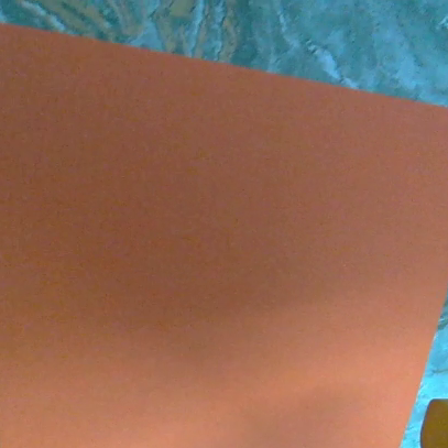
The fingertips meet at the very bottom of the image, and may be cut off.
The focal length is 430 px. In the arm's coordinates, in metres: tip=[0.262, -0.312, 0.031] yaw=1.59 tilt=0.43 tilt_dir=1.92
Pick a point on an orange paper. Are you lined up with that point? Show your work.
Orange paper: at (175, 262)
Spot straight below the gripper: (176, 386)
Error right in the image ~ 0.000 m
Error up in the image ~ 0.033 m
Image right, in the arm's axes = (cos(yaw), sin(yaw)) = (cos(1.59), sin(1.59)) = (-0.019, 1.000)
Image up, in the arm's axes = (-sin(yaw), cos(yaw)) = (-1.000, -0.019)
Move = error right * image right + error up * image up = 0.000 * (-0.019, 1.000) + 0.033 * (-1.000, -0.019) = (-0.033, -0.001) m
Target = tip + move = (0.262, -0.312) + (-0.033, -0.001) = (0.229, -0.313) m
Distance to move = sqrt((-0.033)**2 + (-0.001)**2) = 0.033 m
Lined up (within 0.02 m)? 0.033 >= 0.02, so no
